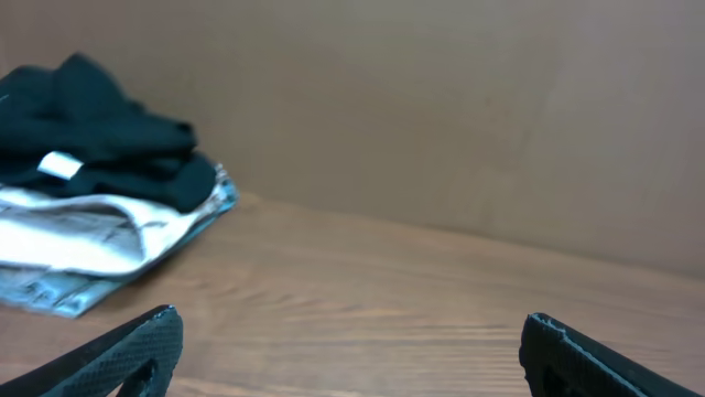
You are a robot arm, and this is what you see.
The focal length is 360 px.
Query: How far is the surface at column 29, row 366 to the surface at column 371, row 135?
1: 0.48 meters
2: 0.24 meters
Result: 1
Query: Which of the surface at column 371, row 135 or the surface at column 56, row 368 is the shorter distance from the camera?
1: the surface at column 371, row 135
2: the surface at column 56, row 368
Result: 2
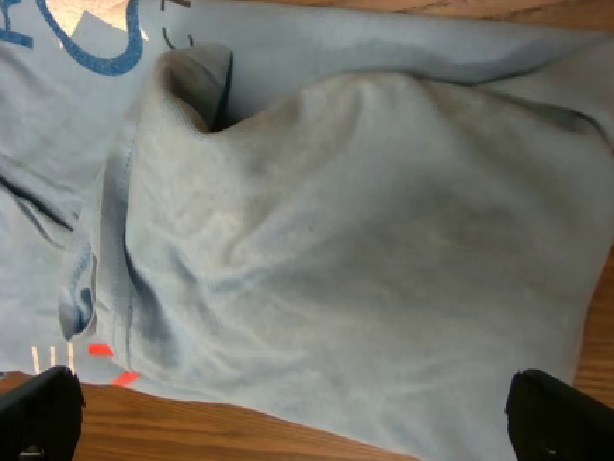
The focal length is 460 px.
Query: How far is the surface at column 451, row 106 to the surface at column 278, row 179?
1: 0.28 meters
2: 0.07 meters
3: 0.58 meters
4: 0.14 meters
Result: 2
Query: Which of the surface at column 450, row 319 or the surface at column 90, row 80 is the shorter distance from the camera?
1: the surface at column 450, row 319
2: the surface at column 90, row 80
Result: 1
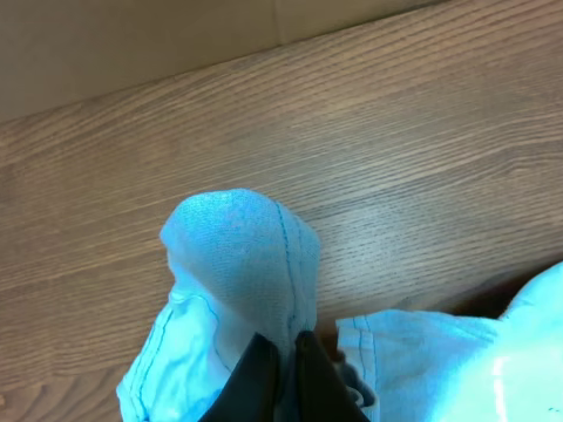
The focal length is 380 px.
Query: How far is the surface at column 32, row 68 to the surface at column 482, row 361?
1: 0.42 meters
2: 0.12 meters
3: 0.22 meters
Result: 1
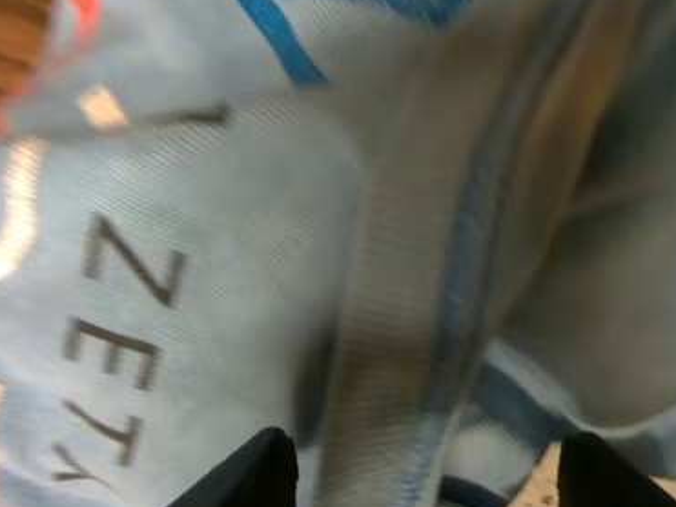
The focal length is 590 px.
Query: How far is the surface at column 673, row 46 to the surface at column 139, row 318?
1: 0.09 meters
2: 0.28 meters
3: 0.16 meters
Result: 1
